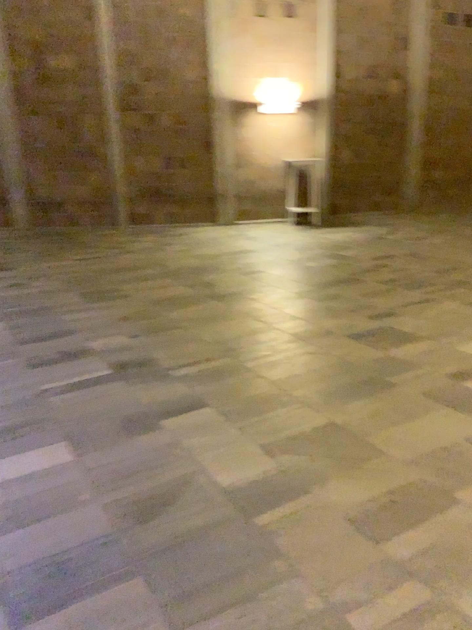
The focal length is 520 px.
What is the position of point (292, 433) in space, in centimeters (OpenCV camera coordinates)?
(28, 61, 257)

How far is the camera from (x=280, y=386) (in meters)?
3.08

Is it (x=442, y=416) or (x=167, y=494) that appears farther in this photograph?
(x=442, y=416)

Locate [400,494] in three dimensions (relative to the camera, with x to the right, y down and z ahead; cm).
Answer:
(66, 74, 208)

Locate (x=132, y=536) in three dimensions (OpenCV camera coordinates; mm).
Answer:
(-375, 836, 1916)

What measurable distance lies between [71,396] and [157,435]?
744 mm

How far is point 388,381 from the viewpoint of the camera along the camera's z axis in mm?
3072

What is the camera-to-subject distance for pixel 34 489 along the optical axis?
221cm

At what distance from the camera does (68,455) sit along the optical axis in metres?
2.45

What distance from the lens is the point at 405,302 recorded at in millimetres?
4512

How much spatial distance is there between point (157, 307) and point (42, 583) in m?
3.10

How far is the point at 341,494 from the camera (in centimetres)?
210

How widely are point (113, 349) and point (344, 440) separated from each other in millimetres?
1919

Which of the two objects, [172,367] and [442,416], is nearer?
[442,416]

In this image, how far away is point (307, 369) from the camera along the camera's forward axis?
330 cm

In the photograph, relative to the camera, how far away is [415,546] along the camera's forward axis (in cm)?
182

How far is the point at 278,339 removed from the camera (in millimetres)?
3805

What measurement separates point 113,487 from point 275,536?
741mm

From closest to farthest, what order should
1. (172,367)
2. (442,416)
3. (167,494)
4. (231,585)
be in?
(231,585)
(167,494)
(442,416)
(172,367)

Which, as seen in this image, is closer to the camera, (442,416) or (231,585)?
(231,585)

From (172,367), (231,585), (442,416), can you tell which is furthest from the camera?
(172,367)

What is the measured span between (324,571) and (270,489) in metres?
0.47

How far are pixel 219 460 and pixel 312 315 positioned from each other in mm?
2162
